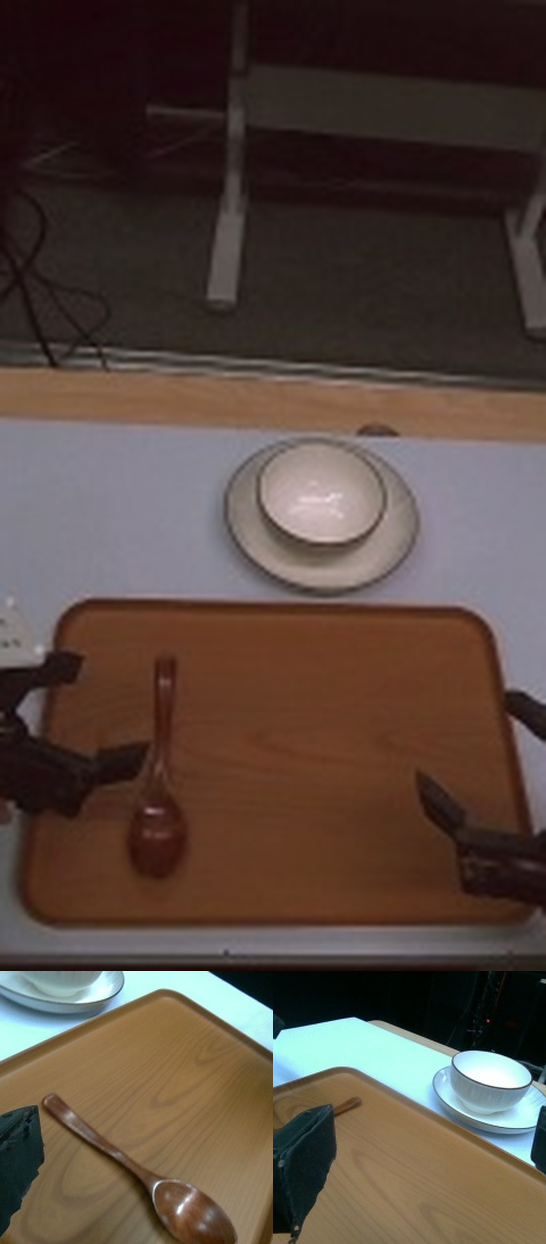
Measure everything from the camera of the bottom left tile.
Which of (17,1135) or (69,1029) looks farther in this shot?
(69,1029)

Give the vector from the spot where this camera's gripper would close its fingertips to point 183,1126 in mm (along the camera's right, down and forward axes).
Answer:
(34, 12, 128)

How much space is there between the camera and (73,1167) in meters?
0.187

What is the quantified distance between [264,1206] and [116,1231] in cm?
13.1

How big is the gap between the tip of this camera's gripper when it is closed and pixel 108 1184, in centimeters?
9.6

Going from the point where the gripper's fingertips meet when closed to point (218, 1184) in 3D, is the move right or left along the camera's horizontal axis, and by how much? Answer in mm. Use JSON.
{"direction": "right", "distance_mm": 58}

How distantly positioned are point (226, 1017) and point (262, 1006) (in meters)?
0.121

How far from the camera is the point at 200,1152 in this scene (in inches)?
8.92

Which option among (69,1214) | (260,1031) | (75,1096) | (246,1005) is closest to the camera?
(69,1214)

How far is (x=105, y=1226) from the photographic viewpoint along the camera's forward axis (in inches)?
6.58

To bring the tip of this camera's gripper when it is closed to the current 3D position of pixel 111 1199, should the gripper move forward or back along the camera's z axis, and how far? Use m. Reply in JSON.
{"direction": "forward", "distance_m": 0.068}

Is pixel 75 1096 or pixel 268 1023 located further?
pixel 268 1023

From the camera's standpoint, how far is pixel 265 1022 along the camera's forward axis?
1.415 feet

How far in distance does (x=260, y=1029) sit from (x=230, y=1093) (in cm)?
19.2

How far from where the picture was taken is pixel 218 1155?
0.230m

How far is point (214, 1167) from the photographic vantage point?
221mm

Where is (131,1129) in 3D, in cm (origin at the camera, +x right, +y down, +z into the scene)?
(-0.5, 2.0, 22.2)

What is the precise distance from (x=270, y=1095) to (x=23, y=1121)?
0.305 meters

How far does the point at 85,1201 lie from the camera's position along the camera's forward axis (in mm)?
174

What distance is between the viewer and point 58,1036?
9.98 inches

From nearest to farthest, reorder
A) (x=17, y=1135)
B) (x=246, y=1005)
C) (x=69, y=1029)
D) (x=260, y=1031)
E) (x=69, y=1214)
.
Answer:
(x=17, y=1135)
(x=69, y=1214)
(x=69, y=1029)
(x=260, y=1031)
(x=246, y=1005)

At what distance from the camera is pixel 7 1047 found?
24.3 centimetres

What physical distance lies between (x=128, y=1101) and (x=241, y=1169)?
0.124m

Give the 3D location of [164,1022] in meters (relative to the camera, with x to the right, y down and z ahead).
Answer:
(0.039, -0.118, 0.341)

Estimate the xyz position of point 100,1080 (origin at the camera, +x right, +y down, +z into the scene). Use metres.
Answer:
(-0.036, -0.027, 0.247)

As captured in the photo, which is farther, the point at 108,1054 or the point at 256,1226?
the point at 108,1054

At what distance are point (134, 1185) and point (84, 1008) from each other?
0.203m
